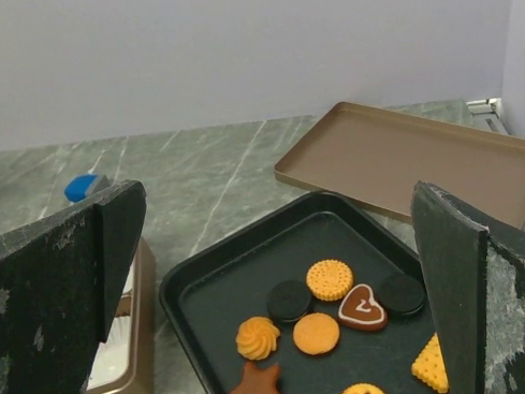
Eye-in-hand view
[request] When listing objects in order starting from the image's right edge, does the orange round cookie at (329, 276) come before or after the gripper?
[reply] before
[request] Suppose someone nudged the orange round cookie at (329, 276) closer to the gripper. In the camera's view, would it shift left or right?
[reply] left
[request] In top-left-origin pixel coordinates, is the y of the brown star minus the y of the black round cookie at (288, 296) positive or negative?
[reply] positive
